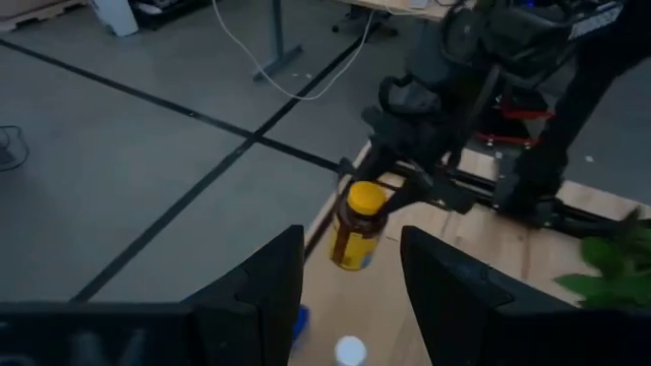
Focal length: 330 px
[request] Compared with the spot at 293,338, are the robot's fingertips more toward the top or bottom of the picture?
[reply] The robot's fingertips are nearer the top of the picture than the spot at 293,338.
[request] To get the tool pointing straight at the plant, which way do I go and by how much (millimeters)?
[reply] 223 mm to the right and 86 mm down to line up with the plant.
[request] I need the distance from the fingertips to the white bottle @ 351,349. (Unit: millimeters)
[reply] I'd put it at 376 mm.
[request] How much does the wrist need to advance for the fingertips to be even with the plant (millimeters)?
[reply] 132 mm in the pointing direction.
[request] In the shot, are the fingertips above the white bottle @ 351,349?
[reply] Yes.
